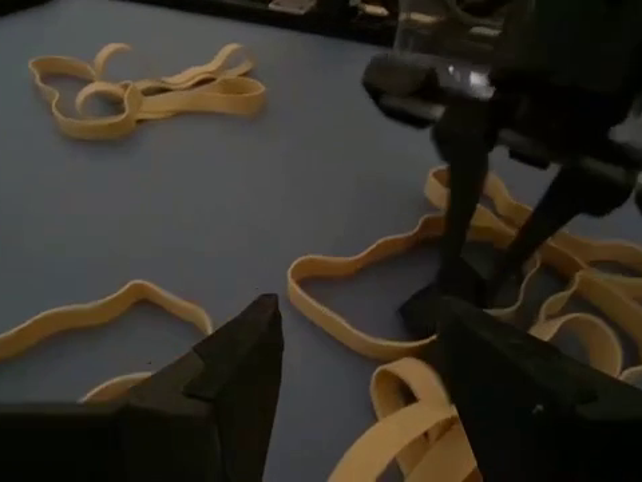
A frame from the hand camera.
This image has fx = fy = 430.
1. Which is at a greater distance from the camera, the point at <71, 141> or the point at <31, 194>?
point at <71, 141>
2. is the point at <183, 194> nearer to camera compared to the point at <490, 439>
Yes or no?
No.
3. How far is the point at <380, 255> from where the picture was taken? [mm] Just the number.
252
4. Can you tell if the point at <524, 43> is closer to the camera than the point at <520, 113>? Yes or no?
Yes.
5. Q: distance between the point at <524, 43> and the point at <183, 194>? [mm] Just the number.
211
